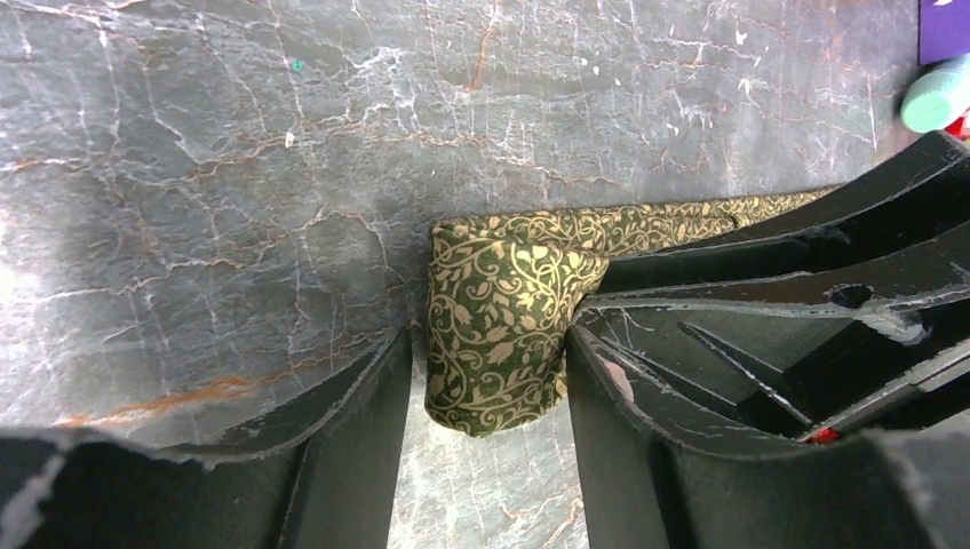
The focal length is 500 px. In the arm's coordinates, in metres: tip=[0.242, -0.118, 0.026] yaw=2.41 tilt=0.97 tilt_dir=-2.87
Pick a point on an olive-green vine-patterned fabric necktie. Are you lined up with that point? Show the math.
Olive-green vine-patterned fabric necktie: at (519, 263)
Going straight down, the gripper lands at: (486, 337)
Gap right in the picture ≈ -0.008 m, ignoring height (the point only appears right of the landing spot because of the viewpoint)
Gap up in the picture ≈ 0.024 m
Picture right, in the arm's axes = (cos(yaw), sin(yaw)) = (cos(2.41), sin(2.41)) = (-0.744, 0.668)
Picture up, in the arm's axes = (-sin(yaw), cos(yaw)) = (-0.668, -0.744)
Move = gap right × picture right + gap up × picture up = -0.008 × (-0.744, 0.668) + 0.024 × (-0.668, -0.744) = (-0.010, -0.023) m
New position = tip + move = (0.242, -0.118) + (-0.010, -0.023) = (0.232, -0.141) m
Distance to move = √((-0.010)² + (-0.023)²) = 0.025 m
Lined up (within 0.02 m)? 0.025 ≥ 0.02, so no
